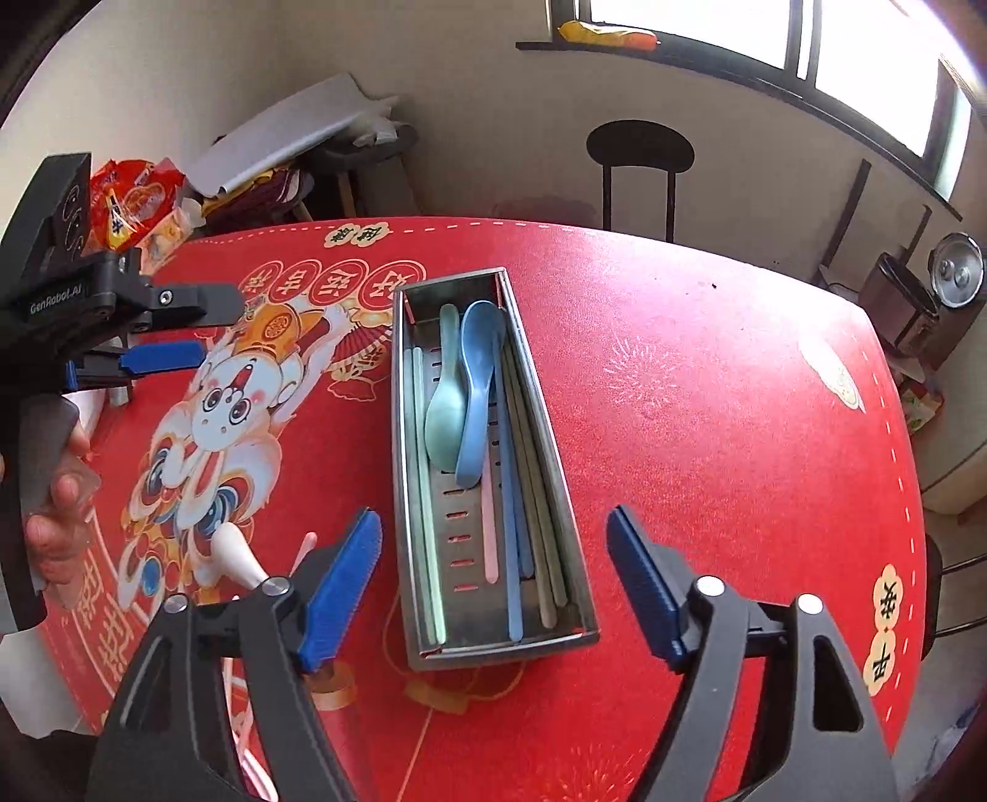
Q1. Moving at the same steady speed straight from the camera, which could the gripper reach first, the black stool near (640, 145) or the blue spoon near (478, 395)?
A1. the blue spoon

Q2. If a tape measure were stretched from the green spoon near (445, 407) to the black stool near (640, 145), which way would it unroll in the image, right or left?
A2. right

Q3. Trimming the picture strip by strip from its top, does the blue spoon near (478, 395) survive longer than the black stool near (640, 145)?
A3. yes

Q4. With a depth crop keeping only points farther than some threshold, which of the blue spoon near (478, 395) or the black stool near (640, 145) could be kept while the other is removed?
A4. the black stool

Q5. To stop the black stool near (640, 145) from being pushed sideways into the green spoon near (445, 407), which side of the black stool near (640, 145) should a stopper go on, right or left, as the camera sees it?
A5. left

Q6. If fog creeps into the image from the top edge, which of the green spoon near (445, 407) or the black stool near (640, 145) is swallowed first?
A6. the black stool

